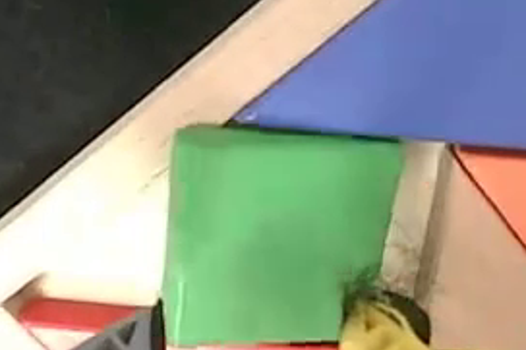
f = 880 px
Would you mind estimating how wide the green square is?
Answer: Around 1.3 inches.
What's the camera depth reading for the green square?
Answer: Around 5.1 inches.
